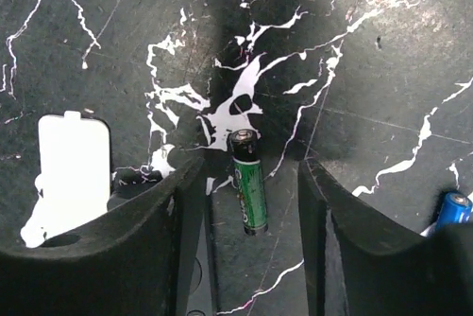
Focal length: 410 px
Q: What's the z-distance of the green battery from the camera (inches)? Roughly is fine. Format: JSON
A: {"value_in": 6}
